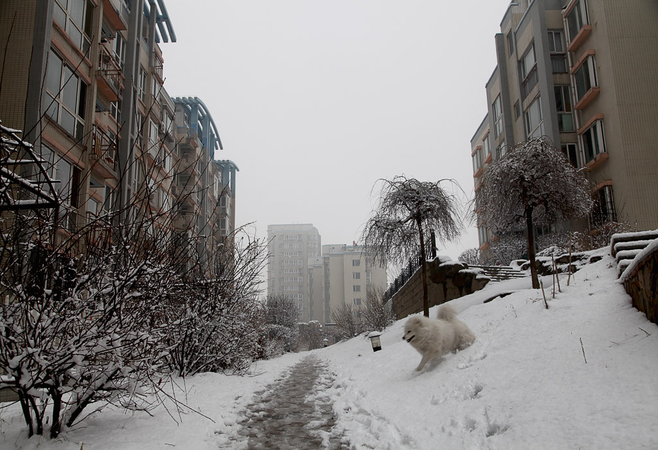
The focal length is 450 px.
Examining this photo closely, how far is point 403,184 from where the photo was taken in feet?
49.2

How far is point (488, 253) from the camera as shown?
28.9 meters

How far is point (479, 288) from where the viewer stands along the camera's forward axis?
51.2 ft

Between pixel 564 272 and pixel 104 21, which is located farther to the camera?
pixel 104 21

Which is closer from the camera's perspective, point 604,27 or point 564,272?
point 564,272

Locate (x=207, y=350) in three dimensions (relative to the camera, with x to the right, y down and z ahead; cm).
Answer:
(-282, 289, 1049)

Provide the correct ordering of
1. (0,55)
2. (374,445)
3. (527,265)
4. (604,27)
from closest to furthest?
(374,445), (0,55), (527,265), (604,27)

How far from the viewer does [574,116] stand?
952 inches

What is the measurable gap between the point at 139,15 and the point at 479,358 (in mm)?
24588

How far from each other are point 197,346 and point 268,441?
19.1 feet

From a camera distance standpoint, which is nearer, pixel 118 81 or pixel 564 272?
pixel 564 272

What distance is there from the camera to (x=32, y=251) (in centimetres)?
517

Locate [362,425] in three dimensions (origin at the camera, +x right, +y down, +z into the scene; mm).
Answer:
(402, 2384, 5398)

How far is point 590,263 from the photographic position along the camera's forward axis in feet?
39.9

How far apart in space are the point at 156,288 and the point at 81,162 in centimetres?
1292

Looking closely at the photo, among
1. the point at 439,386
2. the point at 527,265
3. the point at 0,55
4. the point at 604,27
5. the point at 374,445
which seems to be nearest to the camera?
the point at 374,445

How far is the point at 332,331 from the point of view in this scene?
222 feet

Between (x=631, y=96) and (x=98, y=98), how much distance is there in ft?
76.0

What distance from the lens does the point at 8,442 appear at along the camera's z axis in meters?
4.28

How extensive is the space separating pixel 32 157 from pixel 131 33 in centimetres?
2232

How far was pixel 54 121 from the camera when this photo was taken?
13.6m

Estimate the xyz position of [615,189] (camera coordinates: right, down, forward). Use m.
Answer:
(12.94, -1.61, 20.50)

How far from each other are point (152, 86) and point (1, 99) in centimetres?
1353
